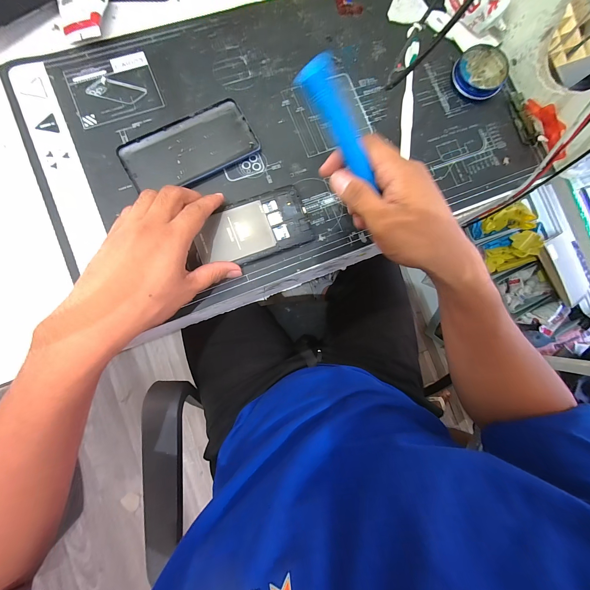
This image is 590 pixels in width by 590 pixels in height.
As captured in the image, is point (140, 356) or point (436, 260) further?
point (140, 356)

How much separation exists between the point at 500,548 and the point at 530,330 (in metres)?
0.854

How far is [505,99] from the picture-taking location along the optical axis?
13.61 inches

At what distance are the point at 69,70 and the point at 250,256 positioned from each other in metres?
0.303

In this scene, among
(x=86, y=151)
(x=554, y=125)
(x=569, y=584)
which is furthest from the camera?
(x=554, y=125)

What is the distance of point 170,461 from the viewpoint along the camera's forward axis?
0.390 meters

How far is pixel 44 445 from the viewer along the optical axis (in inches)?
7.72

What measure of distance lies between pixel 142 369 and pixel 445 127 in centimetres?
115.9

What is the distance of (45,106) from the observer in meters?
0.297

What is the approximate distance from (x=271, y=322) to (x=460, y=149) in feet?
1.458

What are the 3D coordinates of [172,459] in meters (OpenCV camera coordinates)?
(-0.181, 0.243, 0.392)

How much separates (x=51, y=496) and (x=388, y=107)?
1.715ft

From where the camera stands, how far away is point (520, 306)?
77.6 cm

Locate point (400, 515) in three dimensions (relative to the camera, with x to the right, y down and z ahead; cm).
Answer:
(6.7, 14.0, 16.8)

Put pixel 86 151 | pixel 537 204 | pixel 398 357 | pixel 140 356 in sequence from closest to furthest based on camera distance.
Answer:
pixel 86 151, pixel 398 357, pixel 537 204, pixel 140 356

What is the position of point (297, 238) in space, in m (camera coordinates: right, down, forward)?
(0.003, -0.065, 0.300)

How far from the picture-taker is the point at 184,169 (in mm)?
303

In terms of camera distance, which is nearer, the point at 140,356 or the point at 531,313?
the point at 531,313

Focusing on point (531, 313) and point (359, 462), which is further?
point (531, 313)

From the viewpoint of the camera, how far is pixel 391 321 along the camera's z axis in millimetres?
493

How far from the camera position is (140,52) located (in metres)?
0.314

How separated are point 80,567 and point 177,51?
5.016 ft

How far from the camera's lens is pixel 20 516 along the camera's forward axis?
19.1cm
